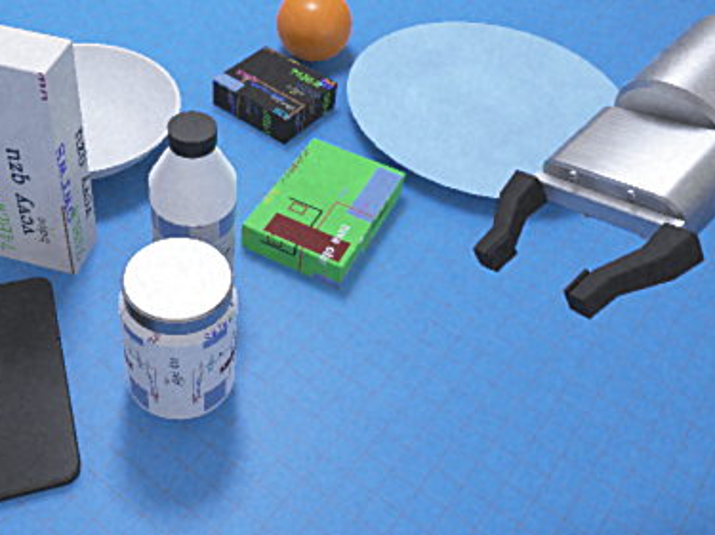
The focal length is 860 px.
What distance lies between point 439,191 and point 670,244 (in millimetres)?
341

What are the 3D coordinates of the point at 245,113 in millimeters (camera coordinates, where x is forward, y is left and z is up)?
(732, 97, 133)

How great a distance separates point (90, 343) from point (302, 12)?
1.201 ft

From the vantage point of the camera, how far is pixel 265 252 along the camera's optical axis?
63.5 centimetres

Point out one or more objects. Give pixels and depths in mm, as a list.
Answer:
- phone (2, 395): 526 mm
- bottle (195, 187): 519 mm
- box (273, 94): 726 mm
- jar (178, 328): 471 mm

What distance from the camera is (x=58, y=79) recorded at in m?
0.495

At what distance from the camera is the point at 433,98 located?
78.9 centimetres

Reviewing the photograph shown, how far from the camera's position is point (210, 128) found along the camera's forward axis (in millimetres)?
510

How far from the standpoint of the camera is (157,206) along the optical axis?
53.3cm

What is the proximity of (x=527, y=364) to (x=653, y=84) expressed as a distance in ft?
0.792

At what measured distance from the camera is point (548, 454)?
0.560 metres

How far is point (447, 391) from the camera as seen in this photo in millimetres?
581

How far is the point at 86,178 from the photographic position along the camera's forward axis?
57.9 centimetres

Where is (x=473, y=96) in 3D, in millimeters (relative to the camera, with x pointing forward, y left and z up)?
(798, -107, 159)
